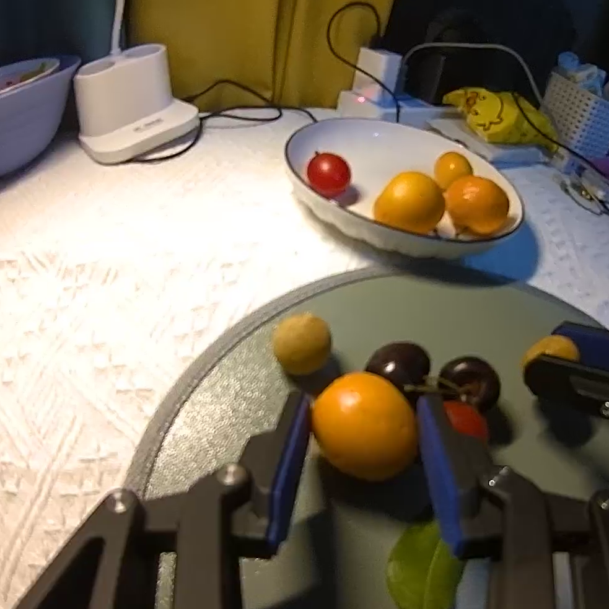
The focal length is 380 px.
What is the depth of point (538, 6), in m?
0.455
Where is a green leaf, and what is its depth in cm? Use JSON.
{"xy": [422, 577], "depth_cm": 10.5}
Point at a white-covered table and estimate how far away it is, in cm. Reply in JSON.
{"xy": [55, 295], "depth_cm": 15.0}
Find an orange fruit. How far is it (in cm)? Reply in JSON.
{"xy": [364, 425], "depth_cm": 11.0}
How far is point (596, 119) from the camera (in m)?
0.397
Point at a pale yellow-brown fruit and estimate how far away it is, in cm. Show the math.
Position in the image: (302, 344)
Edges: (289, 316), (316, 371)
Apparent span = √((316 - 289)² + (371 - 316)²) = 61 px
Actual span ≈ 2.4 cm
Distance from the camera = focal length · actual span / apparent span = 380 · 2.4 / 61 = 15.0 cm
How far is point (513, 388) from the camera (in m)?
0.176
